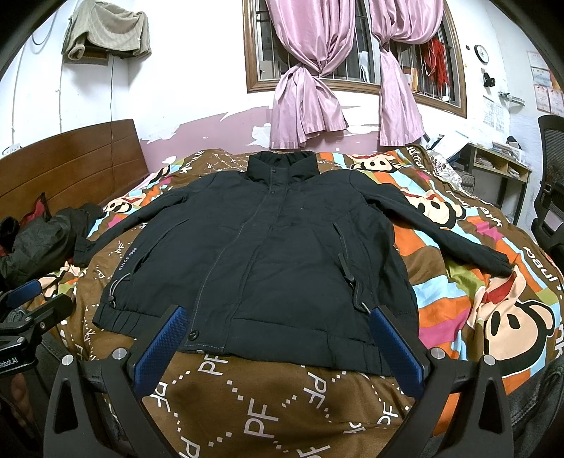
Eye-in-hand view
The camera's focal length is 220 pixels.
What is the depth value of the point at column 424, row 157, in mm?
1020 mm, roughly.

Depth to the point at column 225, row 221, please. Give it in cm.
Looks like 42.6 cm.

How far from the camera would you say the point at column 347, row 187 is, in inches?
About 20.8 in.

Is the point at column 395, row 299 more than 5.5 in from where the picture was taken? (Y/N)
Y

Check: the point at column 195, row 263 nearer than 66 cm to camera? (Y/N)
Y

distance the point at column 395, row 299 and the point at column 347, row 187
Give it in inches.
Around 14.3 in, point to point.

